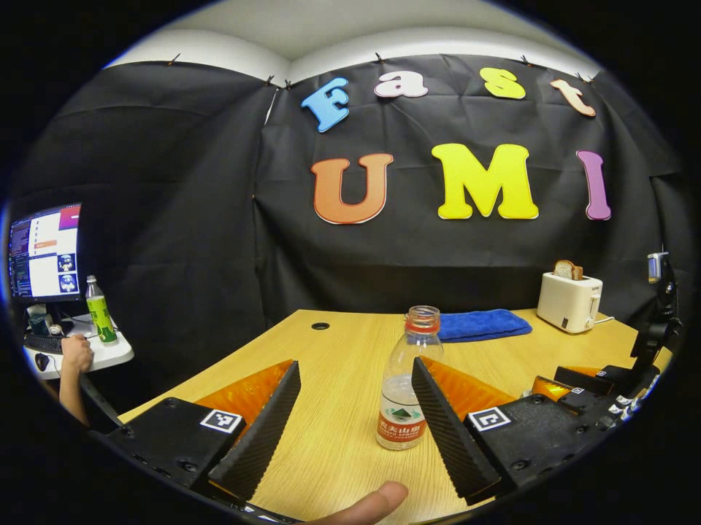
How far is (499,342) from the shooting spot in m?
0.432

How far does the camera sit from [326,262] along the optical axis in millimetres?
769

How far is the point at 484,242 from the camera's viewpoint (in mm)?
606

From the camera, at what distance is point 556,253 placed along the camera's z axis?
529 mm

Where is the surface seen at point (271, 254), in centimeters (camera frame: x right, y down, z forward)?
(-29.8, -3.7, 84.3)

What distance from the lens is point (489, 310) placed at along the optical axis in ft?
2.074

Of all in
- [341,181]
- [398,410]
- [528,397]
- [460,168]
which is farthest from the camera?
[341,181]

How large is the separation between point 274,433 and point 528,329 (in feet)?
2.007

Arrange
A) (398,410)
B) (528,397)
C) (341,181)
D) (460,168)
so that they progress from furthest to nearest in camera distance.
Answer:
(341,181) > (460,168) > (398,410) > (528,397)

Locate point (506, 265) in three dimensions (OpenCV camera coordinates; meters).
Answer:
(0.465, 0.009, 0.587)

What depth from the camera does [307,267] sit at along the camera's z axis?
31.54 inches

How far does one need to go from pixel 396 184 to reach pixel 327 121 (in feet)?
1.520

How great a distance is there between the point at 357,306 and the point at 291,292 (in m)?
0.254

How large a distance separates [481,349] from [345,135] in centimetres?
88.6

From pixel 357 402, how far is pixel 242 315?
622mm

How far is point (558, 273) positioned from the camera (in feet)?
1.554

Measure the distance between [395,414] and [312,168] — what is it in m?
0.856

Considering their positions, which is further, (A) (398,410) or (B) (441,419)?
(A) (398,410)

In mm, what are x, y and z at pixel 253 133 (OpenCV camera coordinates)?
(-415, -620, 782)

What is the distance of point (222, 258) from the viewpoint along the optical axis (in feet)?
2.348

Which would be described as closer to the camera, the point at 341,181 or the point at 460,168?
the point at 460,168

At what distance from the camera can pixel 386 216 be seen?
0.708 m

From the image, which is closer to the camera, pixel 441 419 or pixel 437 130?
pixel 441 419
